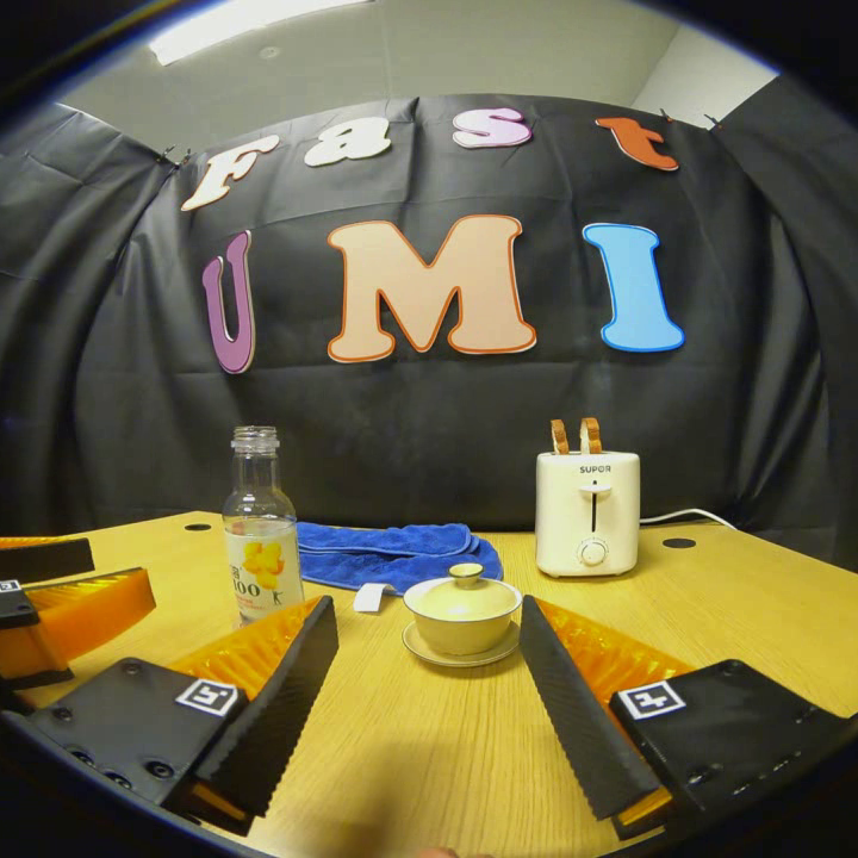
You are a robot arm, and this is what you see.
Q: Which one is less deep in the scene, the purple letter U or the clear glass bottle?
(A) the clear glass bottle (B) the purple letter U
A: (A) the clear glass bottle
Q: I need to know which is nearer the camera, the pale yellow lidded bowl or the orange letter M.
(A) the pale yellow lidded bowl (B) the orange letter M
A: (A) the pale yellow lidded bowl
